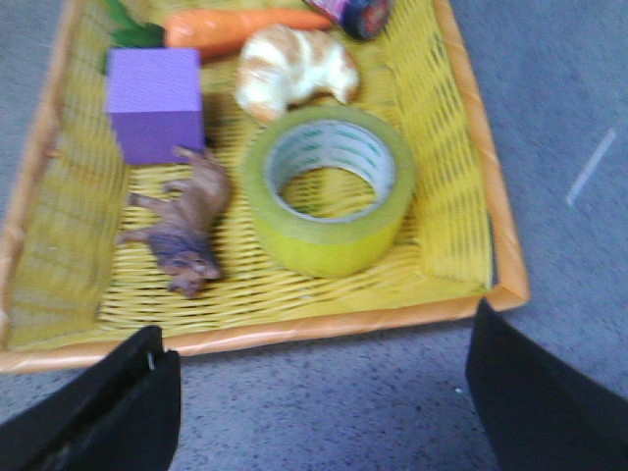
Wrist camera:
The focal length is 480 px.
Checking: how far is the small jar from my camera right now (cm)?
40.8 cm
Figure out the three-component gripper-frame offset to the purple box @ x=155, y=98. Measure in cm.
Left 11.2 cm, up 3.4 cm, forward 24.5 cm
Along the direction of approach, how far does the yellow basket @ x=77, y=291 lie ahead of the tips (cm)?
17.0 cm
